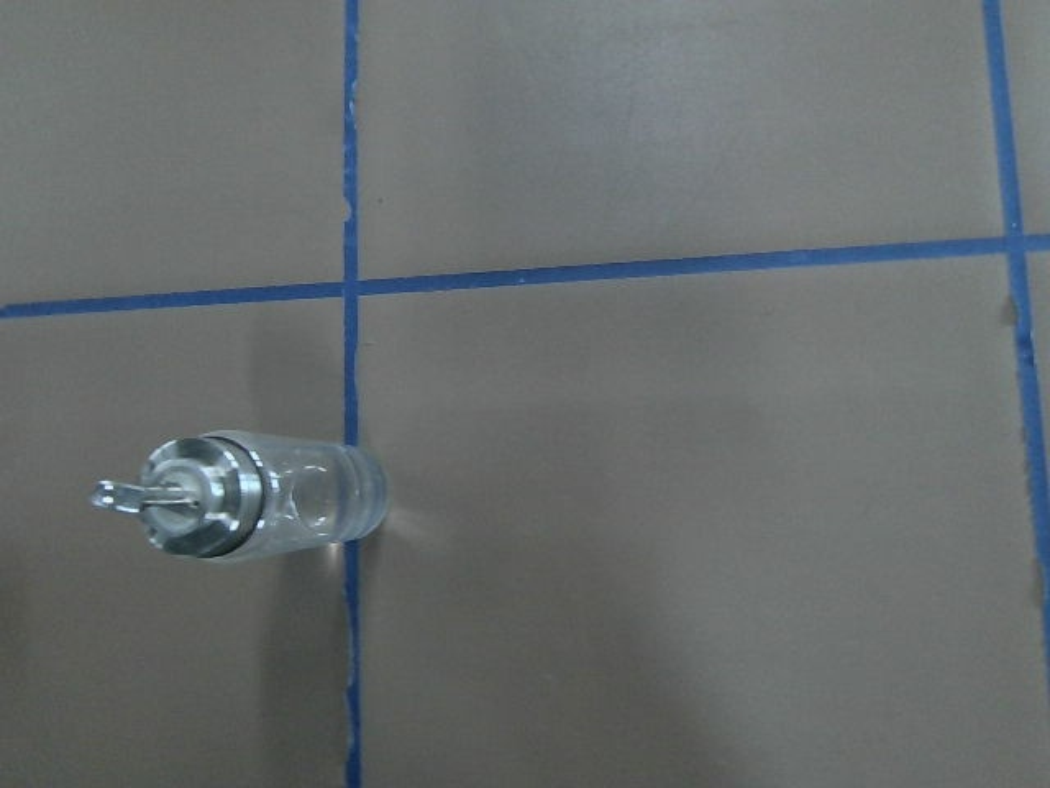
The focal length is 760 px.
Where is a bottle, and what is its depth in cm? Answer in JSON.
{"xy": [217, 496], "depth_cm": 31.5}
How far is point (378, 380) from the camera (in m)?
0.488
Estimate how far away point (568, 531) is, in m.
0.462
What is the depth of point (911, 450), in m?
0.438
